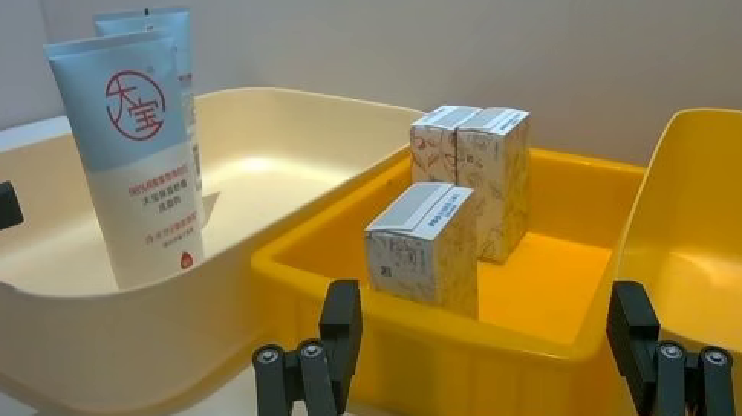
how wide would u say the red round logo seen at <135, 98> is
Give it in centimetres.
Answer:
3.3
